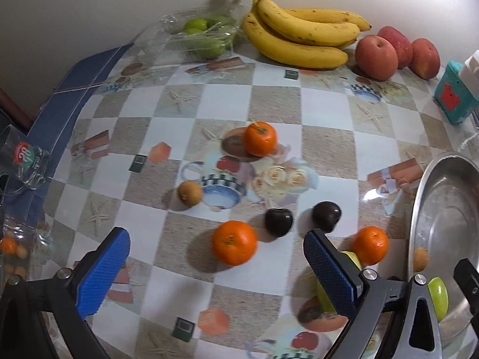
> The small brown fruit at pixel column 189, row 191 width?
~26 millimetres
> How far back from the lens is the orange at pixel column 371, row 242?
~133 millimetres
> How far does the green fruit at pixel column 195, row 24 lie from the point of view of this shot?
~341 millimetres
